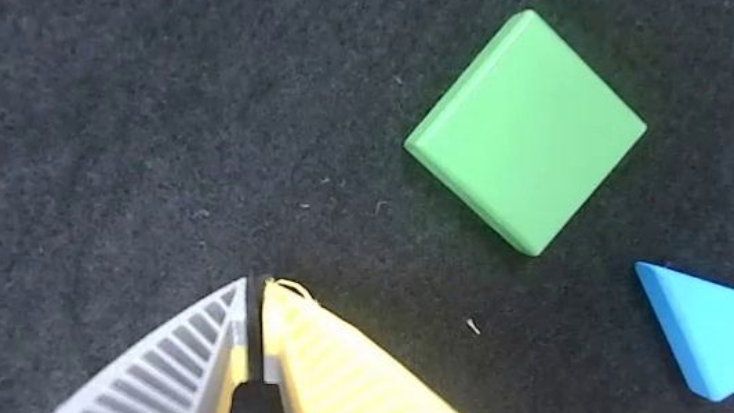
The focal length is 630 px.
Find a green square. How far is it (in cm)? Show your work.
Location: (526, 131)
Endpoints: (465, 202), (586, 66)
Apparent size = √((586 − 465)² + (202 − 66)²) = 182 px
True size ≈ 3.5 cm
Distance from the camera = focal length × true size ÷ apparent size = 630 × 3.5 ÷ 182 = 12.1 cm
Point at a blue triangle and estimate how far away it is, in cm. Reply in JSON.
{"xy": [698, 323], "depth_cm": 13.4}
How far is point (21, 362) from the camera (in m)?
0.126
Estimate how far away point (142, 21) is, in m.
0.121
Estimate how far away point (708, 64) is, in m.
0.135
